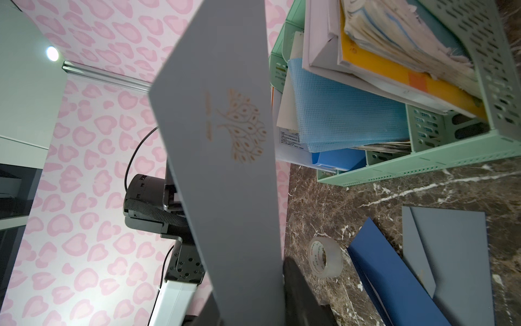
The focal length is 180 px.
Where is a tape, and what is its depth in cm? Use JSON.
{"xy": [326, 258], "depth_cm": 47.8}
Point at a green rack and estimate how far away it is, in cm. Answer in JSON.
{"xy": [423, 166], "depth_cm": 30.7}
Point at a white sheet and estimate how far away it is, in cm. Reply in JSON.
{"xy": [290, 140], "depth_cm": 40.0}
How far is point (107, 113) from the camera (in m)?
0.72
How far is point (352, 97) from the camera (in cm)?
30.2
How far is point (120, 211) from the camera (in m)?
0.70
